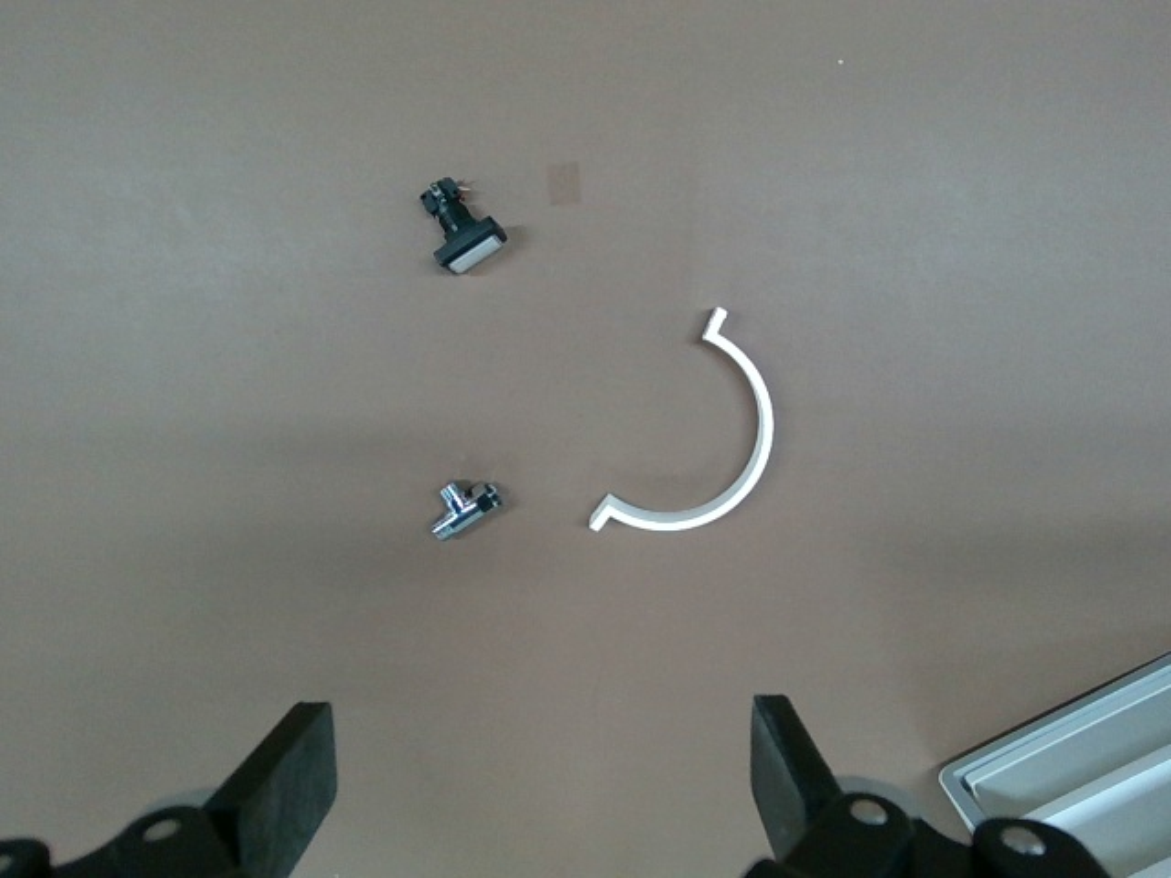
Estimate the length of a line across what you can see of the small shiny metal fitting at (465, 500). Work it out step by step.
Actual span ≈ 5.4 cm
Edges: (435, 521), (492, 483)
Span in the image = sqrt((492 - 435)^2 + (521 - 483)^2) = 69 px
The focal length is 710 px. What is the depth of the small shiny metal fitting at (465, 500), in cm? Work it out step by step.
Depth = focal length * actual span / span in the image = 710 * 5.4 / 69 = 55.6 cm
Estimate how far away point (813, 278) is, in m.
0.528
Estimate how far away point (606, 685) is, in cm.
59.3
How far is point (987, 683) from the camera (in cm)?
57.7
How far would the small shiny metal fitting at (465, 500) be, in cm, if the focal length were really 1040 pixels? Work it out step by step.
Depth = focal length * actual span / span in the image = 1040 * 5.4 / 69 = 81.4 cm
